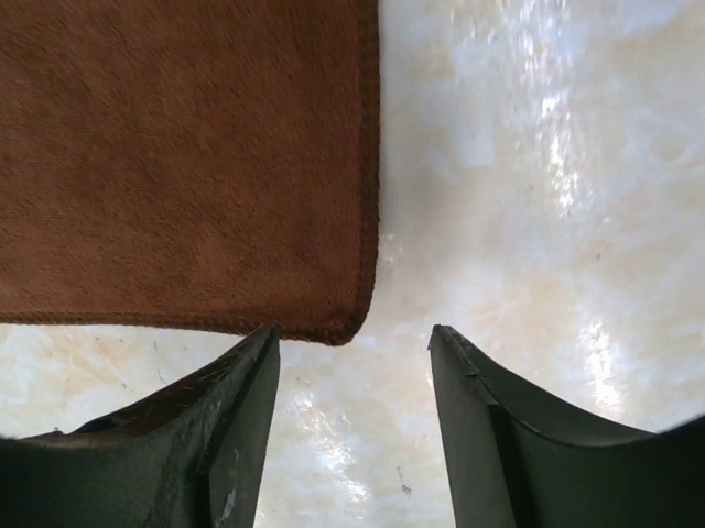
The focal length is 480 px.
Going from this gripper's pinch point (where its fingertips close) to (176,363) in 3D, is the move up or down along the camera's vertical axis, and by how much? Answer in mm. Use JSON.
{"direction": "down", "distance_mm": 22}

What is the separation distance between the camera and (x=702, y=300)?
0.167m

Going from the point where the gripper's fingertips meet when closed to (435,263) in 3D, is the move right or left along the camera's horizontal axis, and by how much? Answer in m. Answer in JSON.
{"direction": "right", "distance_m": 0.028}

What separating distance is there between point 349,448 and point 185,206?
0.444 feet

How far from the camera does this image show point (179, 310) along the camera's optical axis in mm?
194

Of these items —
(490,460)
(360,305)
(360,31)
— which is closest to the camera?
(490,460)

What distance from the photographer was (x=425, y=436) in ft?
0.713

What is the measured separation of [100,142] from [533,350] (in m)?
0.175

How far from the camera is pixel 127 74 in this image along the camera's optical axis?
14.9cm

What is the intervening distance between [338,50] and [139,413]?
10.9 cm

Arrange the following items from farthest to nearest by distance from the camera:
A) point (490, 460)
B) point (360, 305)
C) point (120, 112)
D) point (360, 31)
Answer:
point (360, 305) > point (120, 112) > point (360, 31) > point (490, 460)

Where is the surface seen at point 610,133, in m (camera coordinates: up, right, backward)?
(0.040, 0.079, -0.143)

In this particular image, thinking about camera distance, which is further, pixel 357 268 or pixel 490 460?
pixel 357 268

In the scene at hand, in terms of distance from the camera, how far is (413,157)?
0.154 meters

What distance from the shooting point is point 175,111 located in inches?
6.04

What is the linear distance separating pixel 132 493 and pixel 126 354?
0.175m

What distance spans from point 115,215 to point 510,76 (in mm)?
143

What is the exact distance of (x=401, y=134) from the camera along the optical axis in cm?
15.1

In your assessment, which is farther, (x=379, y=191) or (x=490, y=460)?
(x=379, y=191)

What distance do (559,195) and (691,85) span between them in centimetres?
4.7

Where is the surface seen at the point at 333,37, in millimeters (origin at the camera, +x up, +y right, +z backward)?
(65, -5, -137)

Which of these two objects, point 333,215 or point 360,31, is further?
point 333,215

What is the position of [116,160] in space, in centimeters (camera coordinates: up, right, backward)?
(3.5, -8.0, -16.4)

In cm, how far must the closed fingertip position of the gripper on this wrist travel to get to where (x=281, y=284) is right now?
4.6

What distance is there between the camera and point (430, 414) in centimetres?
21.0

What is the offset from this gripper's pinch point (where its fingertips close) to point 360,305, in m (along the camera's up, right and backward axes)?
(0.006, 0.002, -0.034)

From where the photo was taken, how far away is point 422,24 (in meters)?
0.135
